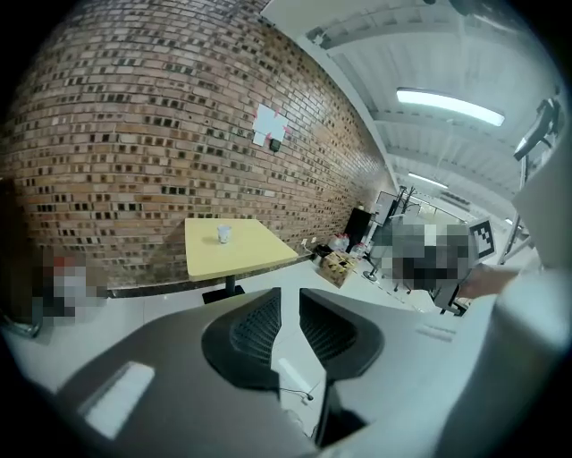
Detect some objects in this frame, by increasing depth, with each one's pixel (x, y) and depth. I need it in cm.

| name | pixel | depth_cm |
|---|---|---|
| white paper cup | [224, 232] | 68.0 |
| white paper sheet | [267, 122] | 91.7 |
| cardboard box | [338, 266] | 172.7 |
| clear plastic bottle | [357, 251] | 237.1 |
| black cabinet | [357, 227] | 259.8 |

